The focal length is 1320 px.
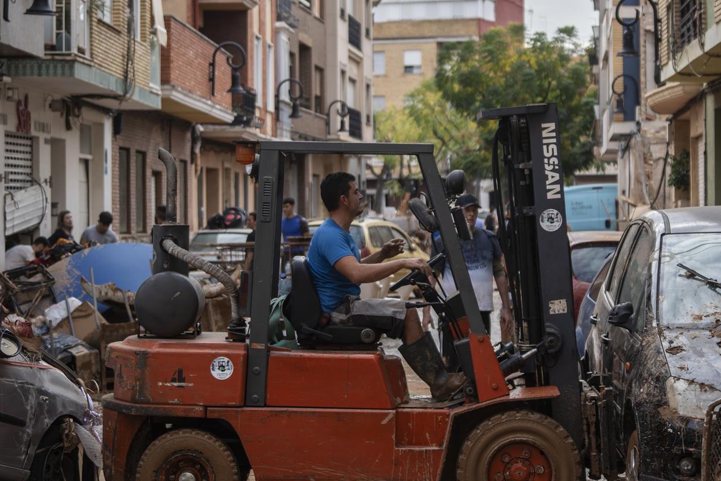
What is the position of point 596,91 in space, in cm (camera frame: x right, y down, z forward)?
(1100, -694, 6069)

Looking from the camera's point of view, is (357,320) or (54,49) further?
(54,49)

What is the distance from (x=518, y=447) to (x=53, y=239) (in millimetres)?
11545

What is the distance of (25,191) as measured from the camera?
20.4 m

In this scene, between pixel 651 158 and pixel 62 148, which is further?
pixel 651 158

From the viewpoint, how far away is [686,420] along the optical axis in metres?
6.17

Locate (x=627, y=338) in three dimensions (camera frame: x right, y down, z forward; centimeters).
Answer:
(149, 55, 727)

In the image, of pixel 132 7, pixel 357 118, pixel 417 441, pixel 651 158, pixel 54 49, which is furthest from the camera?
pixel 357 118

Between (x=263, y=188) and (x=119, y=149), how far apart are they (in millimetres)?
19907

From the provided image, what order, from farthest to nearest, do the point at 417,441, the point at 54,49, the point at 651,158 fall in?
1. the point at 651,158
2. the point at 54,49
3. the point at 417,441

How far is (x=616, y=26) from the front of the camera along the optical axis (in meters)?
41.0

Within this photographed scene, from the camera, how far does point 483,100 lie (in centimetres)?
5427

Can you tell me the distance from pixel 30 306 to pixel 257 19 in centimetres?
2468

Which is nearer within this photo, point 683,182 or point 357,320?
point 357,320

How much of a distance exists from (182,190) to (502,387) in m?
24.5

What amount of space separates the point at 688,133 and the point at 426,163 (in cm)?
2400

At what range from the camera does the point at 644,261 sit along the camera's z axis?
7857 millimetres

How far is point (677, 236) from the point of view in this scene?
7.58m

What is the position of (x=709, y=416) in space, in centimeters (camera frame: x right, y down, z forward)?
(159, 81, 597)

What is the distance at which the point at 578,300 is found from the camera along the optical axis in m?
12.8

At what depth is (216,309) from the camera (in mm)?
15225

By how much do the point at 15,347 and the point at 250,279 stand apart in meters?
1.34

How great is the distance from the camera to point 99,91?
22166 millimetres
